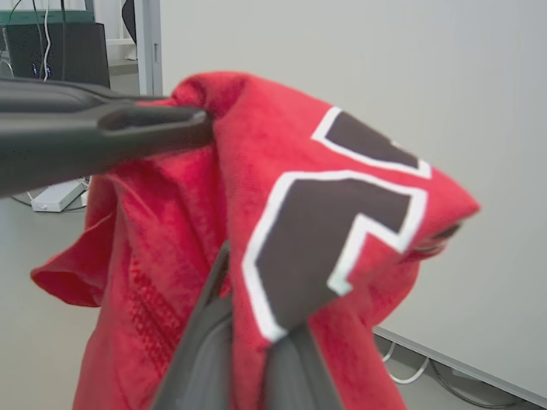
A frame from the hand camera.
The z-distance from the camera to the spot at (x=525, y=163) is 498 mm.
The spot at (x=408, y=370) is at a depth of 707 mm.
A string stretched from the spot at (x=514, y=63) to the spot at (x=311, y=168) would measure 505 mm.
The z-distance from the camera to the spot at (x=311, y=168) is 80 mm.
The camera is separated from the spot at (x=424, y=292) by 629 mm.
